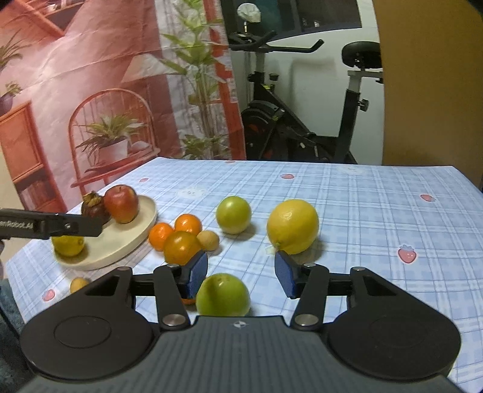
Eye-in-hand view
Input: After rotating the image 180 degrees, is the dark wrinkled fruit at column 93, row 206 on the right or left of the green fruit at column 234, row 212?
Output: right
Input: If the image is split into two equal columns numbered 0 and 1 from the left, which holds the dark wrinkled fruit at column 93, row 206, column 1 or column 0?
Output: column 0
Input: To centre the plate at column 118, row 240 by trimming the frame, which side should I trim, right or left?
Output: right
